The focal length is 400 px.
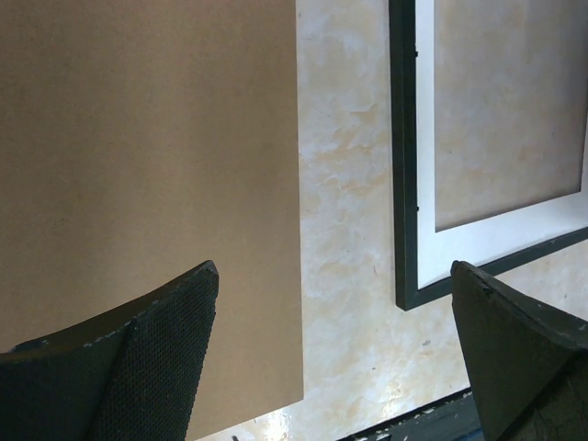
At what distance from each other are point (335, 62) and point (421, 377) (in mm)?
327

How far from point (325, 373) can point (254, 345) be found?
0.082 m

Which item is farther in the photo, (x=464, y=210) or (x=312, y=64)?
(x=464, y=210)

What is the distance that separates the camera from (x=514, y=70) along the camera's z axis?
382 mm

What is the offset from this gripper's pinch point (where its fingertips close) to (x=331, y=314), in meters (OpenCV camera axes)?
(0.018, 0.063, 0.196)

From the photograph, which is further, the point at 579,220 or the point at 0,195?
the point at 579,220

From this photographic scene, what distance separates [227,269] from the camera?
11.55 inches

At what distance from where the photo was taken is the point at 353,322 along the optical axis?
0.357 metres

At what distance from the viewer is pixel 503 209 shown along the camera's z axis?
16.41 inches

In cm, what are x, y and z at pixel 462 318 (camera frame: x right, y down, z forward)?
(5.8, 3.4, 13.1)

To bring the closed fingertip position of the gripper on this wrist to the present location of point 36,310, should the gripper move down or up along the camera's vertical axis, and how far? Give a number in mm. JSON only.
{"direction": "down", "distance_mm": 34}

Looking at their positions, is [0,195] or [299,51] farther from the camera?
[299,51]

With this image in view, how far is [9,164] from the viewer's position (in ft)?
0.750

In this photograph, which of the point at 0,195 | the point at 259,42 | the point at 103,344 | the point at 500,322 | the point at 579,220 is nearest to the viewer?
the point at 103,344

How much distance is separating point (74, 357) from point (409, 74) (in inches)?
12.37

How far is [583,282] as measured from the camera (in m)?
0.530

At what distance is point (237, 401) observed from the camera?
319 millimetres

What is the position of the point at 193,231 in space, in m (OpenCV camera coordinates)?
(-0.067, 0.008, 0.278)

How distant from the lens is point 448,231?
382 millimetres

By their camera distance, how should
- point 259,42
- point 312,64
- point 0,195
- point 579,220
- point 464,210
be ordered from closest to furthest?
point 0,195 → point 259,42 → point 312,64 → point 464,210 → point 579,220

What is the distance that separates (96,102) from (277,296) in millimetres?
179

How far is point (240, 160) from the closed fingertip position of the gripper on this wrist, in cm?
15.5

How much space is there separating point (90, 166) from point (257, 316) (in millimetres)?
155

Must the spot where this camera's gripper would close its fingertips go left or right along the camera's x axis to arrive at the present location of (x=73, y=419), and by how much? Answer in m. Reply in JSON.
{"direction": "left", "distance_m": 0.052}

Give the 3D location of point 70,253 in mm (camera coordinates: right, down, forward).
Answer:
(-132, 19, 249)

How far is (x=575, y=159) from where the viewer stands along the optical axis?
0.460 m
